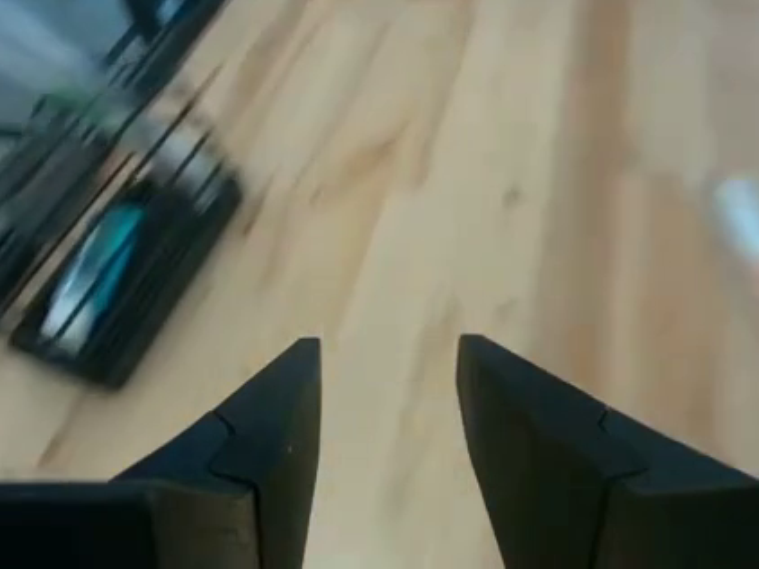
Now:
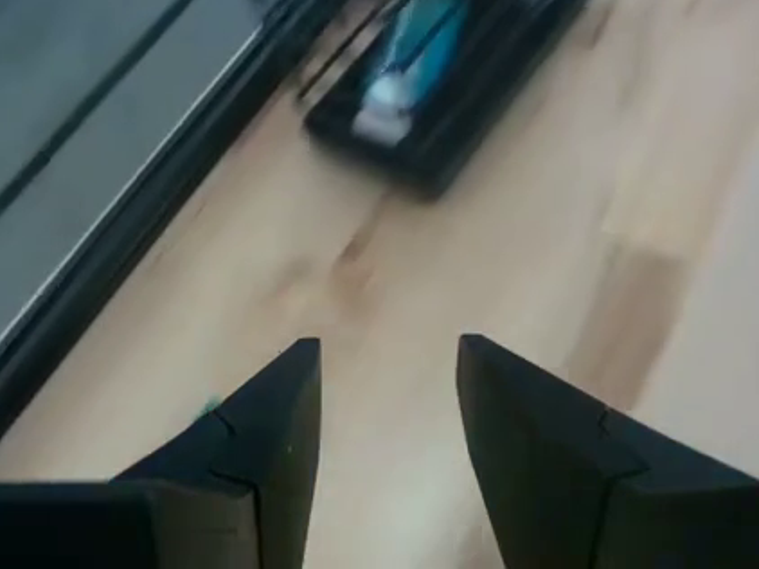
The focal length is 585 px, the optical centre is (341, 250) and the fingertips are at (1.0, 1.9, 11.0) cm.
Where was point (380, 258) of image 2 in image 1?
[75, 447]
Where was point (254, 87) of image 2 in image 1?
out of view
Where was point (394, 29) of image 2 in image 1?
[81, 249]
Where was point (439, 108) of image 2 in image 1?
[120, 311]
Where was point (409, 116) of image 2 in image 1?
[101, 321]
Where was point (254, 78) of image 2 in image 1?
out of view
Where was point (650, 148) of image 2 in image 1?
[279, 320]
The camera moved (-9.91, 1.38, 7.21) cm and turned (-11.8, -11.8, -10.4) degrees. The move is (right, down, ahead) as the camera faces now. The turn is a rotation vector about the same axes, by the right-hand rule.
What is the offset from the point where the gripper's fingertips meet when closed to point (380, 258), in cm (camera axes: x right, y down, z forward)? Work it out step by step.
Match in image 1: (75, 447)
Lens distortion: small
With the camera's turn undone = (75, 447) rotated by (11.8, 11.8, 10.4) degrees = (199, 276)
Parallax in x = 199 - 380 = -181 px
Pixels from centre = 199 - 341 = -142 px
Depth = (focal length * move right - pixels from centre * move ahead) / parallax = (585 * (-9.91) - (-142) * 7.21) / (-181) = (-5797.35 - (-1023.82)) / (-181) = -4773.53 / (-181) = 26.4 cm
Right of the camera = (x - centre x) * depth / focal length = (380 - 341) * 26.4 / 585 = 1.8 cm
Down from the camera = (y - centre y) * depth / focal length = (258 - 250) * 26.4 / 585 = 0.4 cm
From the fingertips = (right, down, depth) - fingertips = (1.8, 0.4, 26.4) - (1.0, 1.9, 11.0) = (0.8, -1.5, 15.4) cm
Between the fingers? no
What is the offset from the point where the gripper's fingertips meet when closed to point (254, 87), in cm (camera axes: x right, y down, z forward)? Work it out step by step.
Match in image 1: out of view, so can't triangulate
Estimated depth ≈ 32.1 cm
Right of the camera = (x - centre x) * depth / focal length = (254 - 341) * 32.1 / 585 = -4.8 cm
Down from the camera = (y - centre y) * depth / focal length = (87 - 250) * 32.1 / 585 = -8.9 cm
From the fingertips = (right, down, depth) - fingertips = (-4.8, -8.9, 32.1) - (1.0, 1.9, 11.0) = (-5.8, -10.8, 21.1) cm
Between the fingers? no
